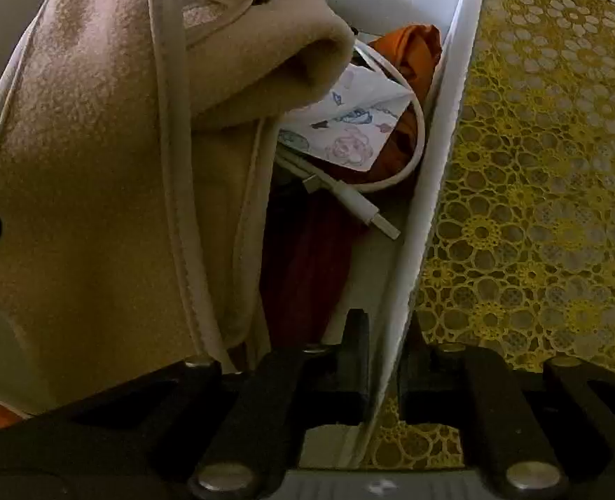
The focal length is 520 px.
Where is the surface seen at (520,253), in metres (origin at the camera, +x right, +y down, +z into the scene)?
(0.106, 0.003, 0.248)

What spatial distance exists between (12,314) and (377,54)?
196 mm

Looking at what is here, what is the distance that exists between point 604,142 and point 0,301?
317 millimetres

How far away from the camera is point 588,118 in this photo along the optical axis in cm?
28.4

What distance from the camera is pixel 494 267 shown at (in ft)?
0.81

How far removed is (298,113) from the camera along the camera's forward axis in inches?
7.94

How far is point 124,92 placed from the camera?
0.431 feet

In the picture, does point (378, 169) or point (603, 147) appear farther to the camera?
point (603, 147)

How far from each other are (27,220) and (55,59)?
0.156ft

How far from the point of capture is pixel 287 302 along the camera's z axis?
208mm

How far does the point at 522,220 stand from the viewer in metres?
0.26

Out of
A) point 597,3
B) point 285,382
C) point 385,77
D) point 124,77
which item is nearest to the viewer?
point 285,382

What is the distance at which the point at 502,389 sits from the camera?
74 mm

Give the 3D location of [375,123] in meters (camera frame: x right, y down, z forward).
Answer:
(0.027, -0.051, 0.206)

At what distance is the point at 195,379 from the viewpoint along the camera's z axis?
0.262ft

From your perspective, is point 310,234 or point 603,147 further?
point 603,147

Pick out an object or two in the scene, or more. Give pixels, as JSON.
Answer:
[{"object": "white cable", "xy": [358, 206]}, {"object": "pink-beige fleece garment", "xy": [119, 122]}]

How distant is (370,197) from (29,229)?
14.0 cm
